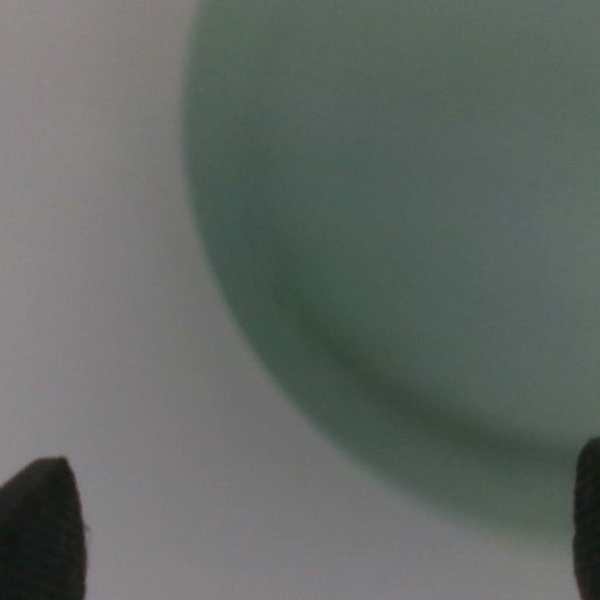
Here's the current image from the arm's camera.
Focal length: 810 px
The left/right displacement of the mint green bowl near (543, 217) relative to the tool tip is 5.8 centimetres right.
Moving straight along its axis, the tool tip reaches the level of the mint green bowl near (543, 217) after 10.5 centimetres.
